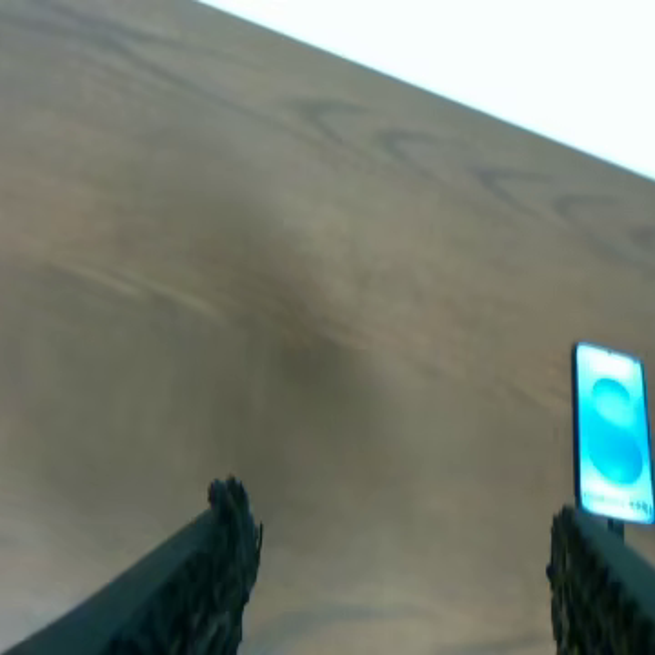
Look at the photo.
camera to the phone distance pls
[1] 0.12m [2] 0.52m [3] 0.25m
2
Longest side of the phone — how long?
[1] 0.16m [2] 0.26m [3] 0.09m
1
